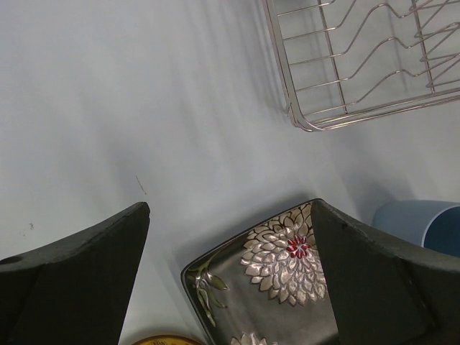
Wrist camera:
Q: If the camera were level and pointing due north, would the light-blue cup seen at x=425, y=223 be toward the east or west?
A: east
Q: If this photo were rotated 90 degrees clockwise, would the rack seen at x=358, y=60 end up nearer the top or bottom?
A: bottom
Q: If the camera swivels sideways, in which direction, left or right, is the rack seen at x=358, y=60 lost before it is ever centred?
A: left
